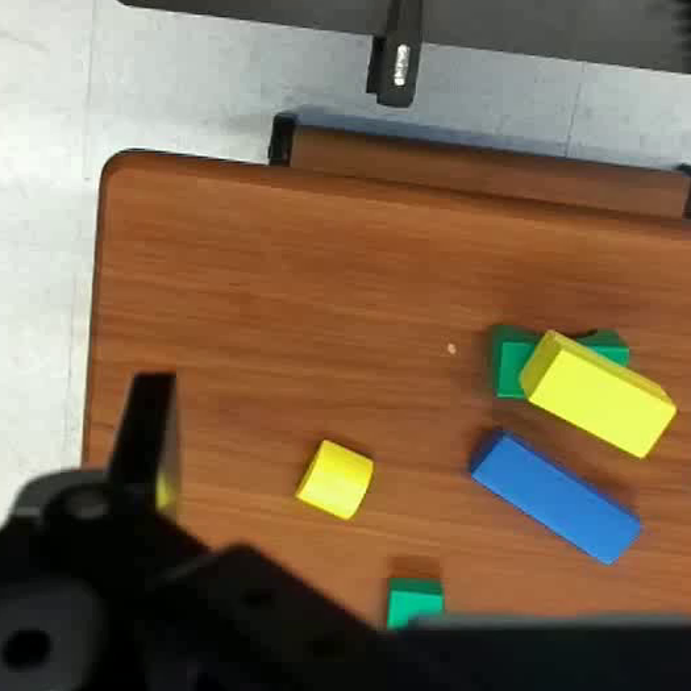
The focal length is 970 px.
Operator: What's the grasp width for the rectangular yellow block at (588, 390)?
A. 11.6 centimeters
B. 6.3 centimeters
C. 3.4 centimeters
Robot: C.
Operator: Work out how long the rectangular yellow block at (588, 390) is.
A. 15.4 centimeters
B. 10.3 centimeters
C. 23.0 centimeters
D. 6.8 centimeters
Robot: D.
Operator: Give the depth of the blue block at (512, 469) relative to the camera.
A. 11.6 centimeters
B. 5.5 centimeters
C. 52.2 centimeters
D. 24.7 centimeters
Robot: C.
